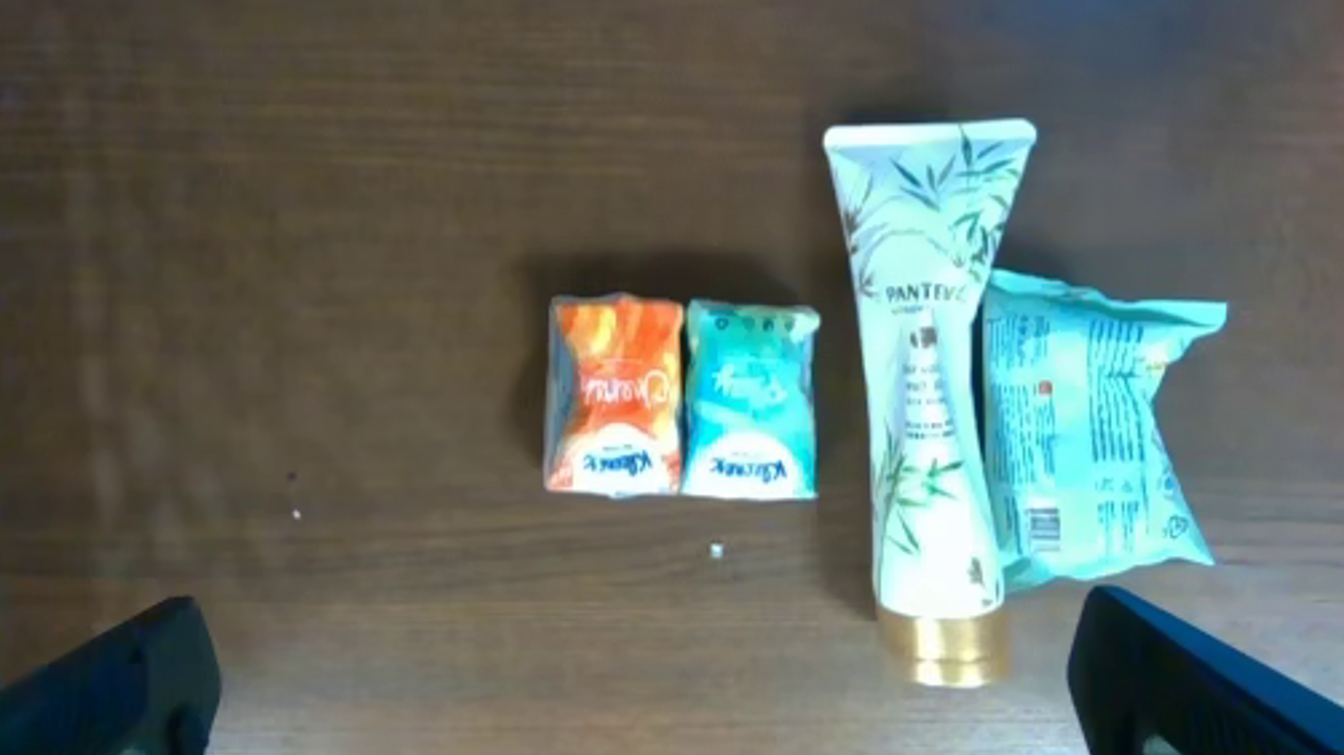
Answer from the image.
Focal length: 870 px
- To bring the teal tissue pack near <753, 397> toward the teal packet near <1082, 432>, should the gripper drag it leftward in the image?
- No.
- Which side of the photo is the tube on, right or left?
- Right.
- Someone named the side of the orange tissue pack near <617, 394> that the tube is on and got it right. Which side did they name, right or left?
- Right.
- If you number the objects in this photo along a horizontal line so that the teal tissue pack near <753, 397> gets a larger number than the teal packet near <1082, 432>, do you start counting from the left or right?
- Right.
